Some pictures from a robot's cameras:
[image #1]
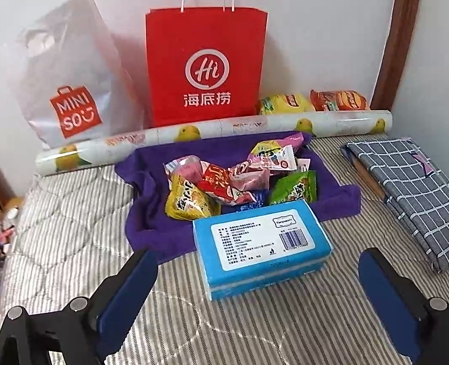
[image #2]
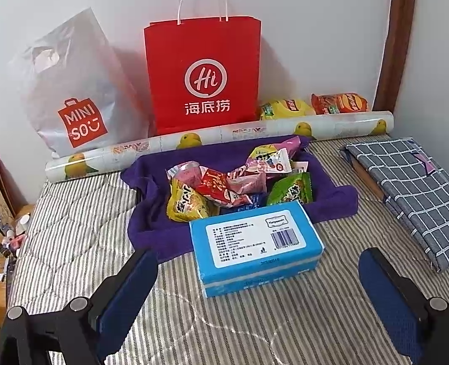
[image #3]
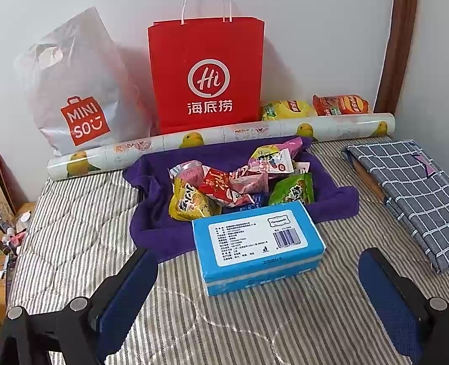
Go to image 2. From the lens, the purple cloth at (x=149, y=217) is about forty centimetres away.
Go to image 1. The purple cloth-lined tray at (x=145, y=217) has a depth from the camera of thirty-seven centimetres.
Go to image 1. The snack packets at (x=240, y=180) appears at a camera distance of forty-one centimetres.
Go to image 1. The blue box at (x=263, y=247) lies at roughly twenty-nine centimetres from the camera.
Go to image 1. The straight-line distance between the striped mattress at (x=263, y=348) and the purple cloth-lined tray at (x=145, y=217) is twenty-four centimetres.
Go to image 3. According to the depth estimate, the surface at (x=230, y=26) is forty-three centimetres from the camera.
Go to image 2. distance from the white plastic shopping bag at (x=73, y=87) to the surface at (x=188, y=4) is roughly thirty-two centimetres
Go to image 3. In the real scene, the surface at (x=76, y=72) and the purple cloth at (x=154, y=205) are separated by twenty-eight centimetres, point to point.
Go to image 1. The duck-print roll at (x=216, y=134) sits fifty centimetres from the camera.
